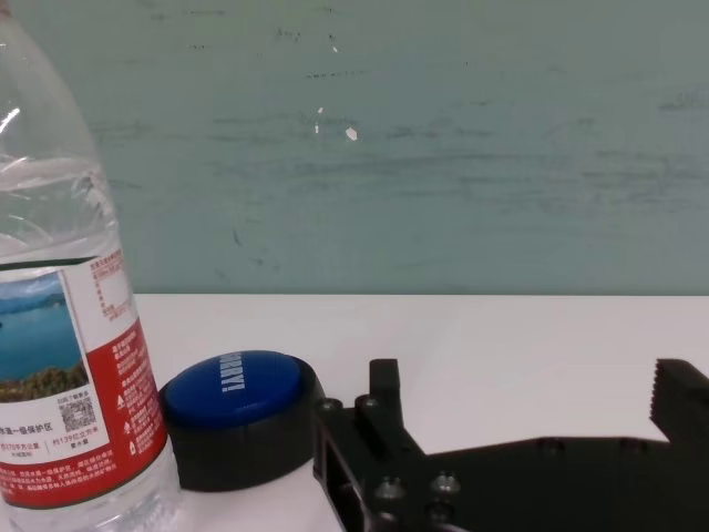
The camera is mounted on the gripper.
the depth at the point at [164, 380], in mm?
414 mm.
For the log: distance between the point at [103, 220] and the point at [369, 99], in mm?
272 mm.
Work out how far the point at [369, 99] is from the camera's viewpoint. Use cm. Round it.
47 cm.
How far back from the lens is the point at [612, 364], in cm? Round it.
38 cm.
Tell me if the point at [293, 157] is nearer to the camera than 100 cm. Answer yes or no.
Yes.
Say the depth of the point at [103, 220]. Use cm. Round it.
24 cm.
